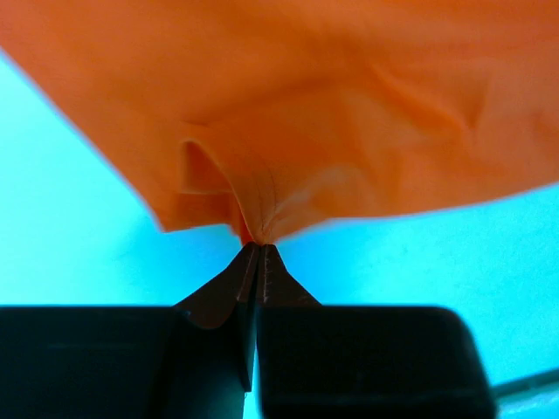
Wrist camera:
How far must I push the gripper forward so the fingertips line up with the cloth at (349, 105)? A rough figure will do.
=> 6 centimeters.
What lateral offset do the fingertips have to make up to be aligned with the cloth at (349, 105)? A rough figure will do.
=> 4 centimeters to the right.
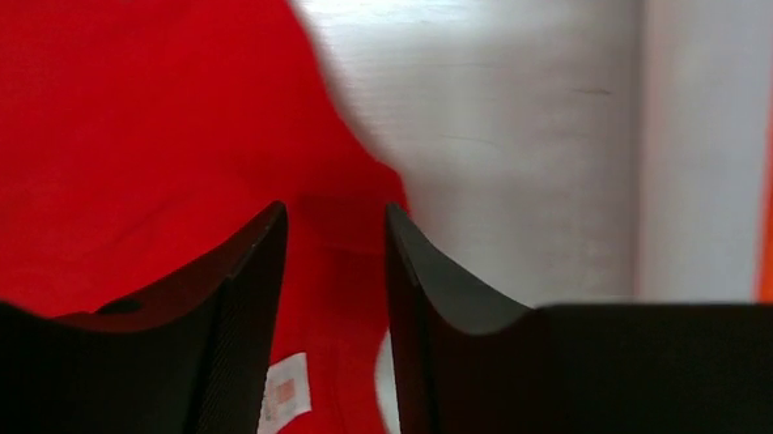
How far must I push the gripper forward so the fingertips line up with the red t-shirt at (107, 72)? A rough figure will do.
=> 5 centimeters.
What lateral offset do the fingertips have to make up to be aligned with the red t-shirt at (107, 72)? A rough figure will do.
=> 8 centimeters to the left.
